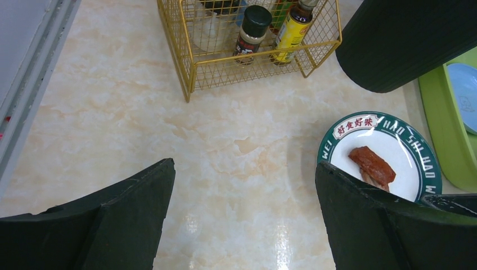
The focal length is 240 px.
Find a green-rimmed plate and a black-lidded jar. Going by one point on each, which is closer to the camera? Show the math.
Green-rimmed plate: at (373, 129), depth ≈ 42.7 cm
Black-lidded jar: at (257, 16), depth ≈ 34.3 cm
Depths: 34.3 < 42.7
Answer: black-lidded jar
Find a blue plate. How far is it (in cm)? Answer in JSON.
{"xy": [462, 73], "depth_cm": 61.4}
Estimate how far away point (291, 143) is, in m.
0.446
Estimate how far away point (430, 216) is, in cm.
6.7
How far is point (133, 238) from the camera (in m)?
0.097
